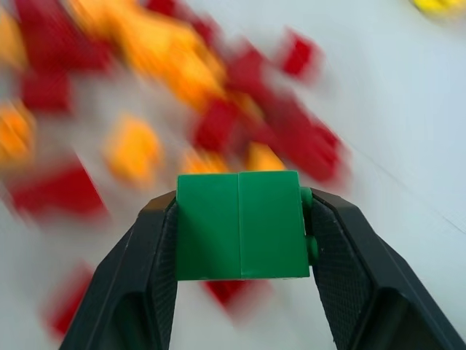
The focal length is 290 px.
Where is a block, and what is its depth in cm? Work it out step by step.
Location: (242, 222)
Edge pixels: (239, 174), (243, 279)
Apparent size = √((243 − 239)² + (279 − 174)²) = 105 px
Actual size ≈ 3.1 cm
Distance from the camera = focal length × actual size ÷ apparent size = 290 × 3.1 ÷ 105 = 8.6 cm
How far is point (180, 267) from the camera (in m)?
0.08
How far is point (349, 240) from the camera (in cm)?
6.6
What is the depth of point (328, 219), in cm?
7.6
